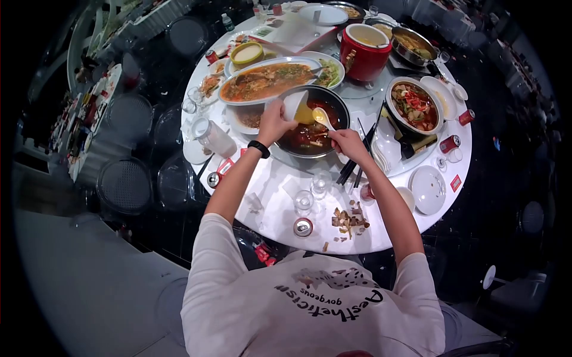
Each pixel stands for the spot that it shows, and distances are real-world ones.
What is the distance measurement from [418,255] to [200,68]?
135.0 cm

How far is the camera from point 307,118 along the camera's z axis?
1.932 ft

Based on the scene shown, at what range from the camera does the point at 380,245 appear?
65.0 cm

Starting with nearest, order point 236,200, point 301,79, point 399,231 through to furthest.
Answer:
point 399,231 < point 236,200 < point 301,79

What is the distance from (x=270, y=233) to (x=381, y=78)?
0.916m

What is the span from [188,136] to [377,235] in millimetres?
957

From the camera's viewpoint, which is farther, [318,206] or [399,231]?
[318,206]

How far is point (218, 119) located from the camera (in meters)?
0.802

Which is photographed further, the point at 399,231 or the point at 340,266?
the point at 340,266

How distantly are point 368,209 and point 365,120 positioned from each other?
1.154 ft

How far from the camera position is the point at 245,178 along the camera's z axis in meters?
0.409

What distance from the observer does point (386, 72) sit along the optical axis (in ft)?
2.507

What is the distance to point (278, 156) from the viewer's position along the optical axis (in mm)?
730

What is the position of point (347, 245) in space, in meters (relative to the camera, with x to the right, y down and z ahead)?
(0.221, 0.239, 0.657)

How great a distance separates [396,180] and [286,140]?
1.588ft

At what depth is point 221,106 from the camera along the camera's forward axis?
799 millimetres

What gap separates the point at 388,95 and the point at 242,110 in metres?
0.575

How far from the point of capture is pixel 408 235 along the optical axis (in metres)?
0.311

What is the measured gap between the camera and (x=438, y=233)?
1283 millimetres

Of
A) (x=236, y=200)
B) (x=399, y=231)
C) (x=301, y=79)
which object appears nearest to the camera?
(x=399, y=231)

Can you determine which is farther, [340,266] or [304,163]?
[304,163]

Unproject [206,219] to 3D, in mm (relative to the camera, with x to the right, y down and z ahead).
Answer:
(-166, 72, 330)

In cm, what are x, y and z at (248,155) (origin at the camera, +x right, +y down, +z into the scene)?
(-9.4, -6.4, 40.4)
